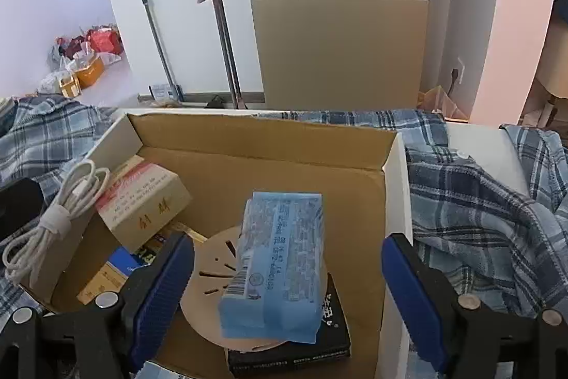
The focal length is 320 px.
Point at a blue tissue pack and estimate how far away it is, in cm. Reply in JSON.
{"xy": [273, 296], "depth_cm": 11.7}
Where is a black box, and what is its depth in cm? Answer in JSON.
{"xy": [333, 345], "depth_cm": 13.7}
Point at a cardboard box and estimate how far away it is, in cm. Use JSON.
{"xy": [224, 156], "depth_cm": 27.2}
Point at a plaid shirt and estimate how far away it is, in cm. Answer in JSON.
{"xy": [508, 247], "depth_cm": 16.1}
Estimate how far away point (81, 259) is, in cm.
20.0
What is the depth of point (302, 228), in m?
0.148
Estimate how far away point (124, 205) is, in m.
0.179
